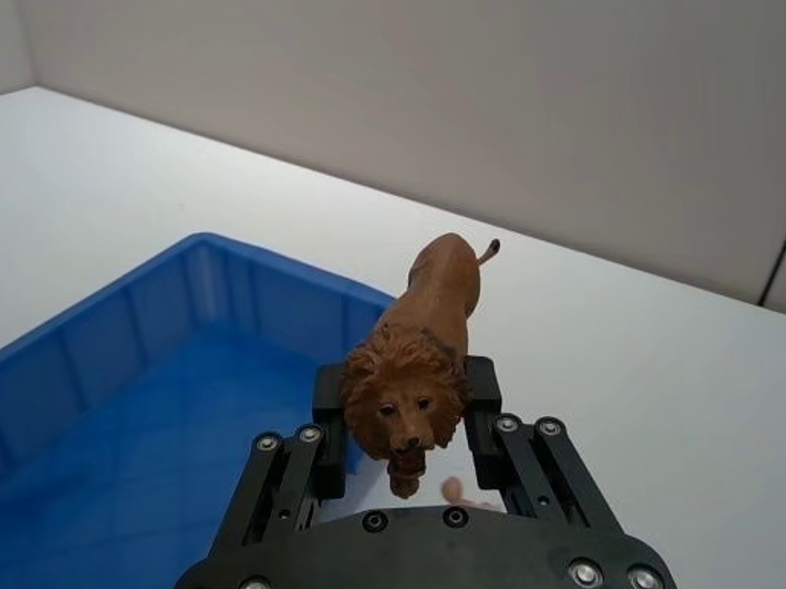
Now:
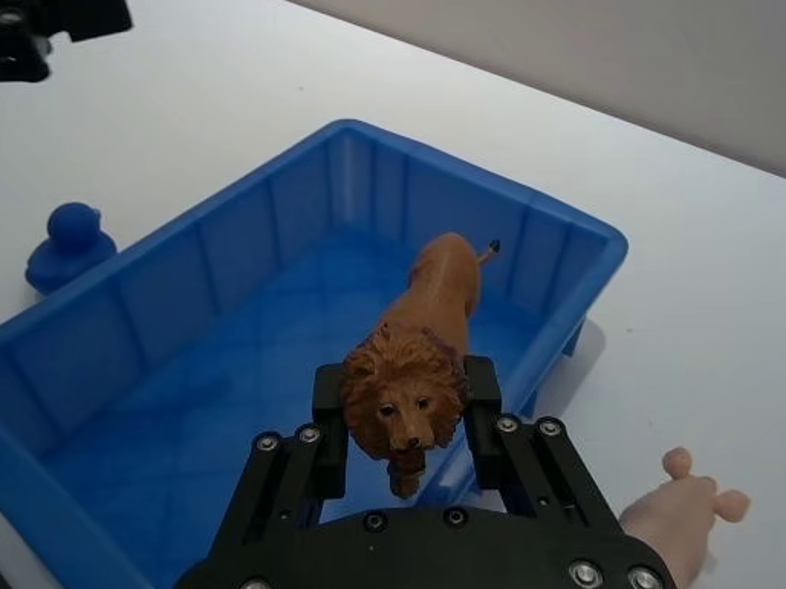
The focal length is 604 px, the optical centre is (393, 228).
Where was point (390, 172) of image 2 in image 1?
[239, 275]
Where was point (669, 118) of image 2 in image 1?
[501, 211]
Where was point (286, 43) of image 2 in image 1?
[169, 166]
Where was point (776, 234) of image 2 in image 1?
[579, 302]
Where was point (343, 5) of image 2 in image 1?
[223, 129]
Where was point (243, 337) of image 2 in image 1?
[107, 429]
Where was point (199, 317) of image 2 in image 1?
[65, 414]
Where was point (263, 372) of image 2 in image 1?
[124, 458]
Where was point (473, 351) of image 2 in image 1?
hidden
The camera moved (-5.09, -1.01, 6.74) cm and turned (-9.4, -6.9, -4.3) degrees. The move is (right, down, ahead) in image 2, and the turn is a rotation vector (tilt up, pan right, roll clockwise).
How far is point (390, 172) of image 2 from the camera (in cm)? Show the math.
In image 1: (239, 275)
Lens distortion: small
With the camera's turn undone = (239, 275) rotated by (9.4, 6.9, 4.3) degrees = (315, 167)
Disparity in x = 315 − 390 = -75 px
Pixels from centre = 315 − 393 = -78 px
Depth = (focal length × move right − pixels from centre × move ahead) ÷ disparity = (604 × (-5.09) − (-78) × 6.74) ÷ (-75) = (-3074.36 − (-525.72)) ÷ (-75) = -2548.64 ÷ (-75) = 34.0 cm
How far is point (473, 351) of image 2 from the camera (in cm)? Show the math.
In image 1: hidden, so can't triangulate
Depth by eye ≈ 30.9 cm
